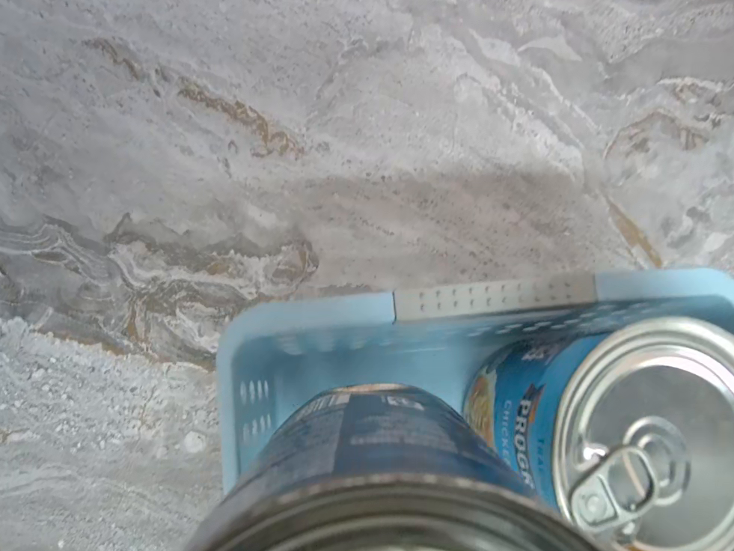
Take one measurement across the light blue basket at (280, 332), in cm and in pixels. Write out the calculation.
Actual size ~ 19.9 cm
Opposite edges: (219, 404), (711, 270)
Size in the image = sqrt((711 - 219)**2 + (404 - 270)**2) = 510 px
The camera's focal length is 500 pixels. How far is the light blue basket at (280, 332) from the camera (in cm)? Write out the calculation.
Depth = focal length * actual size / size in the image = 500 * 19.9 / 510 = 19.5 cm
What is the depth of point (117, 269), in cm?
25.6
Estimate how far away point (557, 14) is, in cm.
28.9
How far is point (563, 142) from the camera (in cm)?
28.4
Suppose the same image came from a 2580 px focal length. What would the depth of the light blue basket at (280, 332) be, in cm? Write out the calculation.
Depth = focal length * actual size / size in the image = 2580 * 19.9 / 510 = 100.7 cm
